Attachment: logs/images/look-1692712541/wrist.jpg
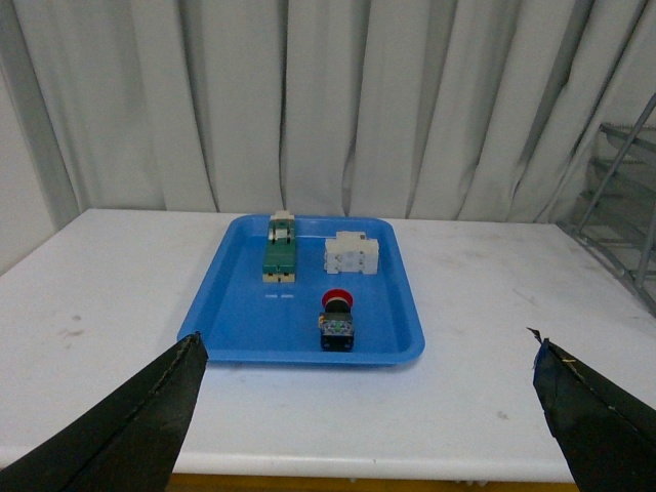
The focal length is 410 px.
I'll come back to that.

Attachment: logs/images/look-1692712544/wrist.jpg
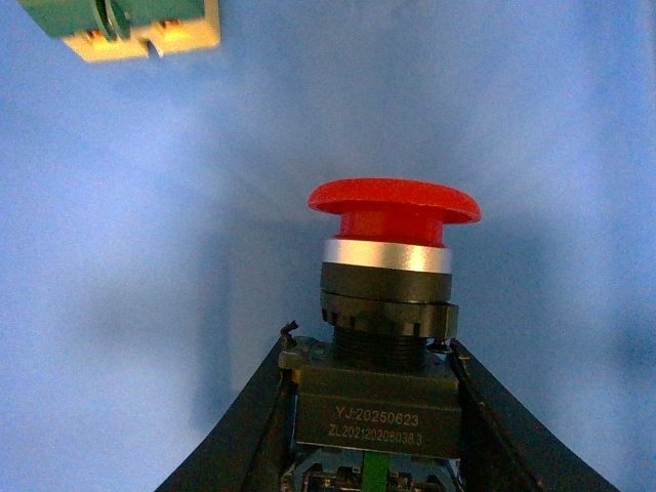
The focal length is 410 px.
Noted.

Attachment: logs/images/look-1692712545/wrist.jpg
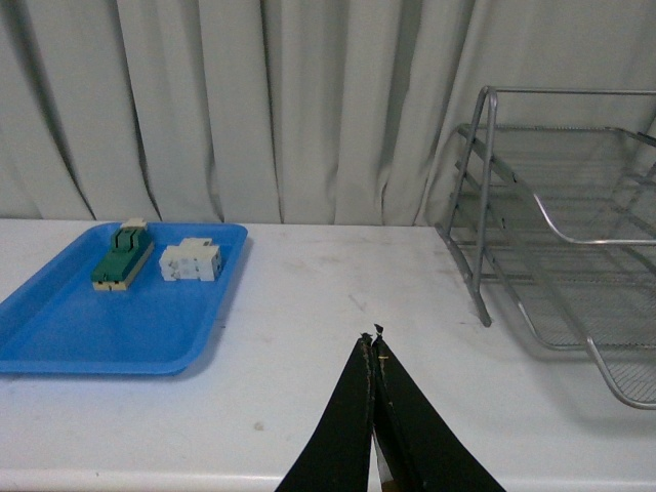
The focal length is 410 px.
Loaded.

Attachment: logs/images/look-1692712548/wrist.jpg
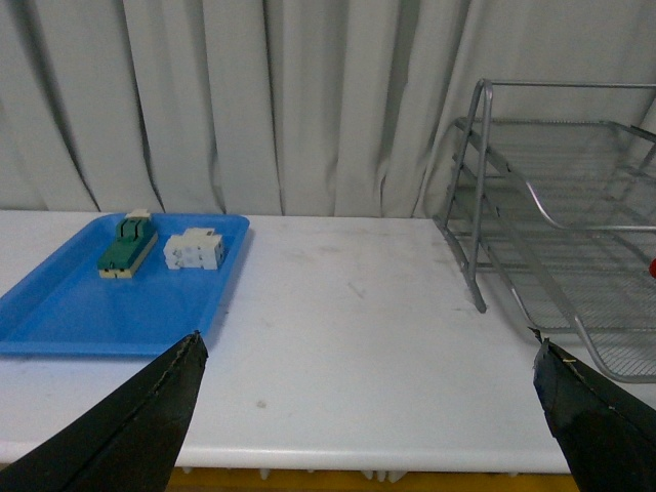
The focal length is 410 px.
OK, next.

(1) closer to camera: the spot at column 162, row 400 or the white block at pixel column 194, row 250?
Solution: The spot at column 162, row 400 is in front.
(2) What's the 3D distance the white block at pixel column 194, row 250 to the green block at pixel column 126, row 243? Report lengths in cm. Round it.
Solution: Around 11 centimeters, point to point.
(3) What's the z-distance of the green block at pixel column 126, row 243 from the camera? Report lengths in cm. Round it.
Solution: About 60 centimeters.
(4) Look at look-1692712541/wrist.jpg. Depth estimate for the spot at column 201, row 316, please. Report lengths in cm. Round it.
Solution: Roughly 46 centimeters.
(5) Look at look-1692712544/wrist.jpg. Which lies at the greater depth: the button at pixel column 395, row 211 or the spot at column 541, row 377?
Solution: It's the spot at column 541, row 377.
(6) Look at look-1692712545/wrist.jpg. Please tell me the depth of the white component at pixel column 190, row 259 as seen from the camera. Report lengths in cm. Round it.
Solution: About 56 centimeters from the camera.
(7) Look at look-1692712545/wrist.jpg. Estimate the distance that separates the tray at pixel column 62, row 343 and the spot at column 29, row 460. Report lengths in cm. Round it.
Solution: Around 15 centimeters, point to point.
